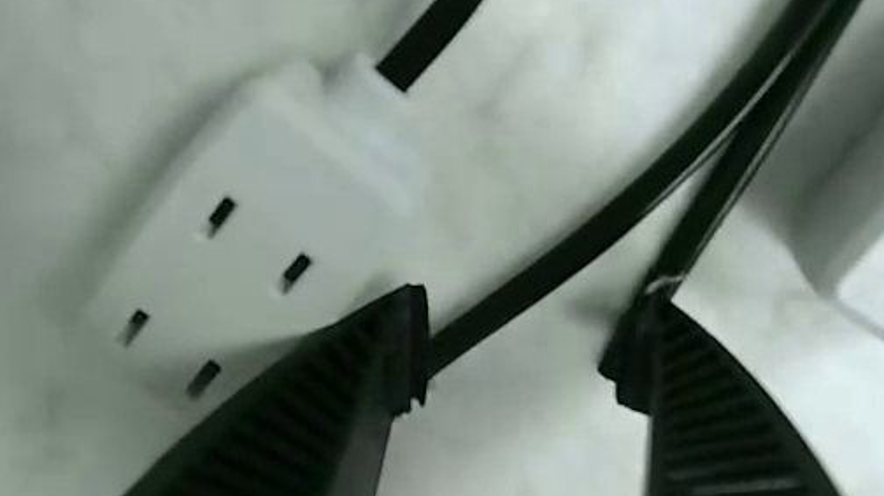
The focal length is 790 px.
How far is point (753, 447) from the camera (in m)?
0.093
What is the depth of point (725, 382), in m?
0.101
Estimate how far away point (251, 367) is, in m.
0.117
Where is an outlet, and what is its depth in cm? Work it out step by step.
Position in the image: (265, 230)
Opposite edges: (179, 156), (353, 303)
Span in pixels = √((353 - 179)² + (303 - 156)²) = 228 px
Real span ≈ 3.1 cm
Distance = focal length · real span / span in pixels = 790 · 3.1 / 228 = 10.7 cm
